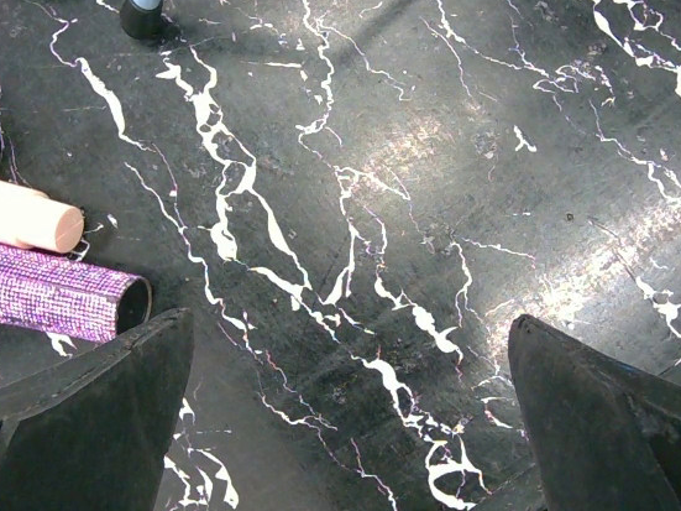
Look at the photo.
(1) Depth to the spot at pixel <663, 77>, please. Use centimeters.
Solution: The spot at pixel <663, 77> sits about 25.2 cm away.
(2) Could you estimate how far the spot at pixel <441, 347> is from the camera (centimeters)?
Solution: Approximately 26.8 cm.
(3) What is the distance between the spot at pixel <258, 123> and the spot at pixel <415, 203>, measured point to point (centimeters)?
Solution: About 9.2 cm.
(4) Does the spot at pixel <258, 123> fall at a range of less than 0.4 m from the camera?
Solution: yes
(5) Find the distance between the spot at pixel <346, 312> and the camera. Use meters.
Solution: 0.275 m.
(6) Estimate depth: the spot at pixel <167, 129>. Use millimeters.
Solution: Roughly 288 mm.
